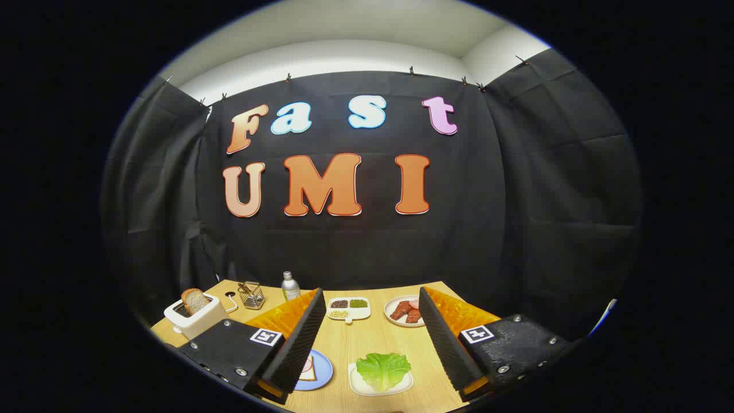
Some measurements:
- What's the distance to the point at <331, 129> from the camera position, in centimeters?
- Estimated at 82.2 centimeters.
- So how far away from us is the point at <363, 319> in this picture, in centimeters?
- About 56.3 centimeters from the camera.
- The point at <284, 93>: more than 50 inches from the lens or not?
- no
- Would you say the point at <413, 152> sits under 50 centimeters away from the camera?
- no
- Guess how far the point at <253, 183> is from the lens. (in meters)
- I'd estimate 0.843 meters.
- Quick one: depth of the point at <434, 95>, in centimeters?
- The camera is 81.6 centimeters from the point at <434, 95>.
